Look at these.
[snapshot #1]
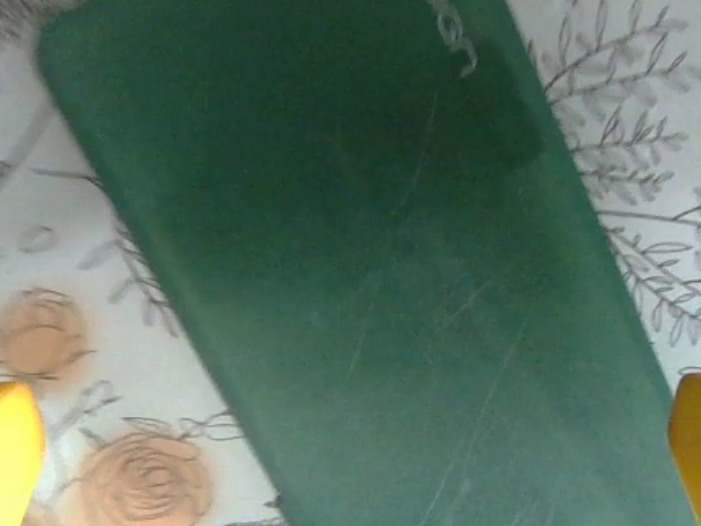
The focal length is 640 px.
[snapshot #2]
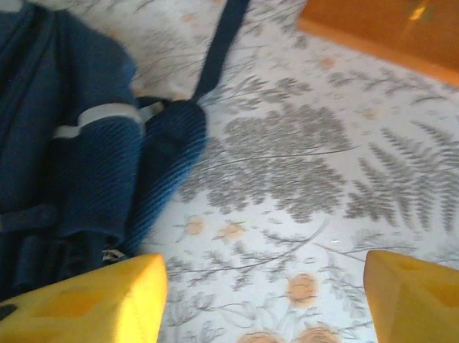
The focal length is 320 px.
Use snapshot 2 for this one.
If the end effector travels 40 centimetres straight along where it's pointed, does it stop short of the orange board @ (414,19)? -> Nope
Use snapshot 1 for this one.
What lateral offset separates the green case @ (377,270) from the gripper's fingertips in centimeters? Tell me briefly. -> 0.5 centimetres to the right, more or less.
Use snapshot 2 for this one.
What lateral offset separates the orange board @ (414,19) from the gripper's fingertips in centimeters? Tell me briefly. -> For the orange board @ (414,19): 15.2 centimetres to the right.
